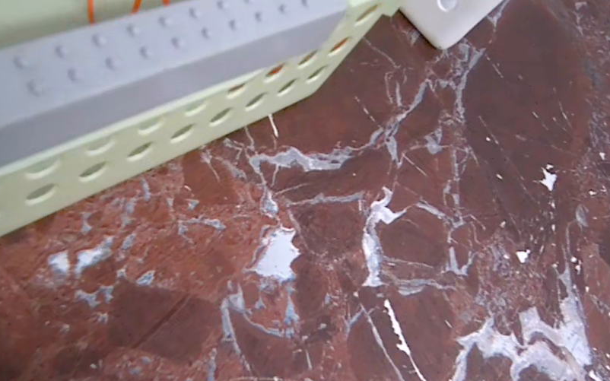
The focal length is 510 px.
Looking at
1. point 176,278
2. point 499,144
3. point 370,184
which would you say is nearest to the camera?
point 176,278

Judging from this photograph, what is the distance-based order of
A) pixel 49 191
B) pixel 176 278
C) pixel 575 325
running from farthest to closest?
pixel 575 325, pixel 176 278, pixel 49 191

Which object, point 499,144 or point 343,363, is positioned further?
point 499,144

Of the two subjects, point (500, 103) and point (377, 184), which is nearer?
point (377, 184)

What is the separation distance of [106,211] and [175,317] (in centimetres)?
3.8

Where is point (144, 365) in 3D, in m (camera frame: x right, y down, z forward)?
(-0.047, 0.048, 0.143)

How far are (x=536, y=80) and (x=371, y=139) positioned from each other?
0.417 feet

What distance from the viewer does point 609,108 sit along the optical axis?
31.9 cm

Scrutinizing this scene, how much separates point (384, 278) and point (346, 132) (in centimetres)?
5.9

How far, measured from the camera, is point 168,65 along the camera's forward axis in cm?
8.8

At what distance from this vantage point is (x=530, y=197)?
0.830ft

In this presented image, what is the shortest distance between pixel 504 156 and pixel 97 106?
8.51 inches

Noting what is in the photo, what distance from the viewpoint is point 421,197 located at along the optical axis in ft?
0.725

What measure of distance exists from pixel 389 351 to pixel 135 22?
0.139 metres

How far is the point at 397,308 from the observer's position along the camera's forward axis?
193mm

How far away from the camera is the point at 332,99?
0.221m

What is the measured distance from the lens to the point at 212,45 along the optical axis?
9.3cm

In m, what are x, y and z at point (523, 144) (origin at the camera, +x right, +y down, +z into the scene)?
(0.107, -0.020, 0.268)

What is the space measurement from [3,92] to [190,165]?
0.346 ft

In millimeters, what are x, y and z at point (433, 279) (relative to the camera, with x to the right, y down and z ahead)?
(50, 34, 206)

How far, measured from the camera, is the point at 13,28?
0.164 m

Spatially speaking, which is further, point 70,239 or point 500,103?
point 500,103

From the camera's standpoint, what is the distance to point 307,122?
20.9 cm
